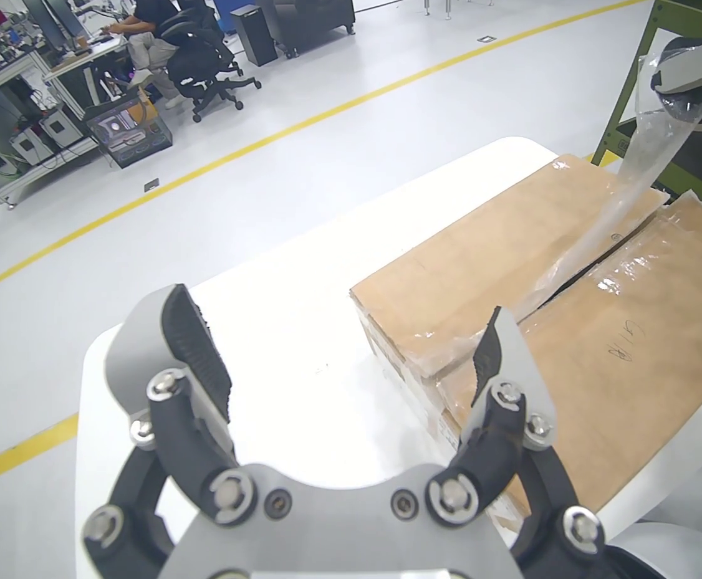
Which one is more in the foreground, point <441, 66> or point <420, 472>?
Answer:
Point <420, 472>
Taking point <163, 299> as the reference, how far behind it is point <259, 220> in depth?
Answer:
155.7cm
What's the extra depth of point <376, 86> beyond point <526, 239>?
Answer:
199.2cm
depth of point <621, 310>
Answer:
23.2cm
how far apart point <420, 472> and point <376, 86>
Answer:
274.8cm
